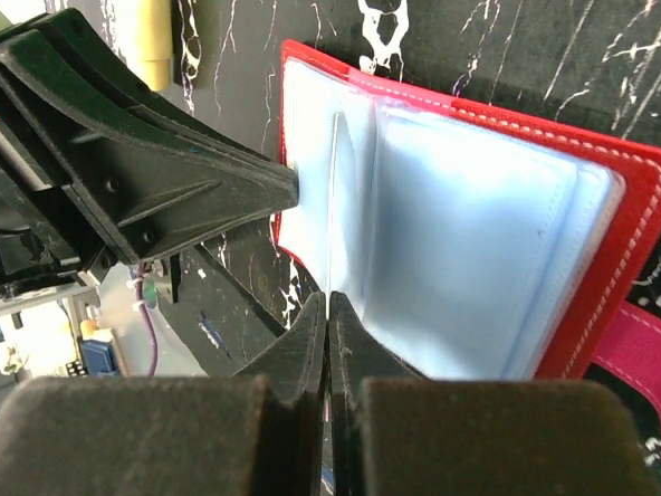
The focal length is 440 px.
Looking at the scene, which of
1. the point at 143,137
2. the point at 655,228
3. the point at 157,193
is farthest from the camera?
the point at 157,193

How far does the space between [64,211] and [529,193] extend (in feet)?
0.587

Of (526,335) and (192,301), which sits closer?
(526,335)

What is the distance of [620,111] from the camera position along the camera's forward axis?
0.350ft

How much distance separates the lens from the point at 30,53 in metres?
0.151

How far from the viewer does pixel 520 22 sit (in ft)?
0.391

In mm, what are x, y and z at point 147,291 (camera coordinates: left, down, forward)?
(202, 47, 484)

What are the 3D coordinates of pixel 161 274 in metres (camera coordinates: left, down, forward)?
(0.158, 0.024, 0.409)

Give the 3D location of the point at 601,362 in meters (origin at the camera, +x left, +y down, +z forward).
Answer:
(-0.075, 0.032, 0.120)

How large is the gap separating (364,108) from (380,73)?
0.073 ft

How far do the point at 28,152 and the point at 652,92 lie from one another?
0.194m

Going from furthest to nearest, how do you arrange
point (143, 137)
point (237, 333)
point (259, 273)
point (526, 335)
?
1. point (237, 333)
2. point (259, 273)
3. point (143, 137)
4. point (526, 335)

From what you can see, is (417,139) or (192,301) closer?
(417,139)

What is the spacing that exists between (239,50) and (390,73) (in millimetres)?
106

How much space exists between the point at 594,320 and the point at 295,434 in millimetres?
101

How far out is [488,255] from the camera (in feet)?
0.425

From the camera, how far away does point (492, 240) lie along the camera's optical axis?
12.7 centimetres

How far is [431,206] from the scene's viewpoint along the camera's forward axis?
0.465ft

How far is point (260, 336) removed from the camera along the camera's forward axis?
0.303m

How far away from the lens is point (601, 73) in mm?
108

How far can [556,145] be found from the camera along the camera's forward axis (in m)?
0.112

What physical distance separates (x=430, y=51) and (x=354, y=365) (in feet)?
0.356

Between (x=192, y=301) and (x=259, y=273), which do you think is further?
(x=192, y=301)
